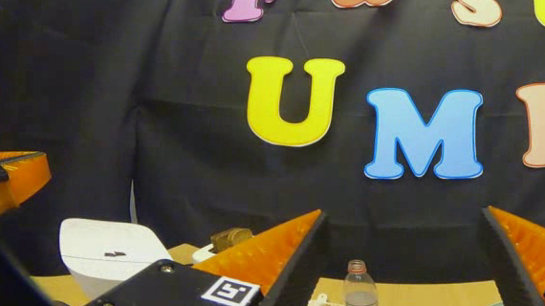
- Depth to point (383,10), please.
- 86.5 cm
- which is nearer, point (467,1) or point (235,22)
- Point (467,1)
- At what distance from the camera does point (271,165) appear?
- 98.7 cm
